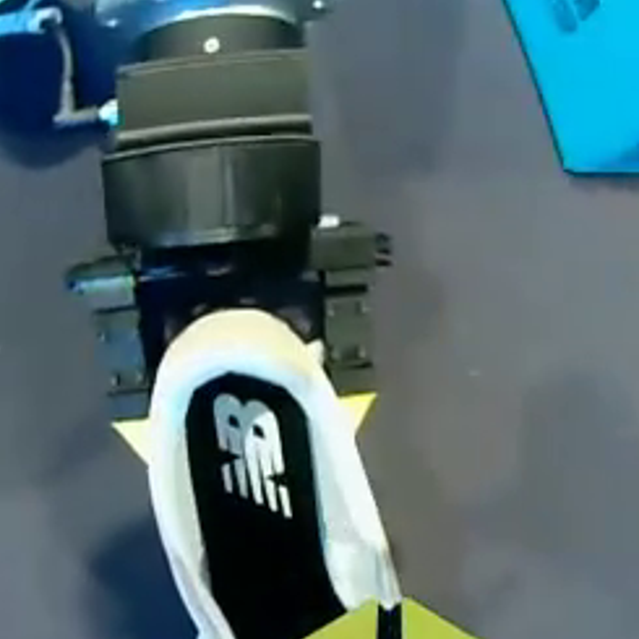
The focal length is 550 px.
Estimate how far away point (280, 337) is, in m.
0.187
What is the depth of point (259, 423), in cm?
24.5
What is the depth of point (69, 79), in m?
0.257
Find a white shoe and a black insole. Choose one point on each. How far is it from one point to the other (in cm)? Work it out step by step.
White shoe: pixel (269, 530), depth ~ 24.7 cm
Black insole: pixel (246, 426), depth ~ 24.4 cm
Offset across the image ~ 5.0 cm
Depth offset = 24.7 - 24.4 = 0.3 cm
Distance = sqrt(offset across the image**2 + depth offset**2) = sqrt(5.0**2 + 0.3**2) = 5.0 cm
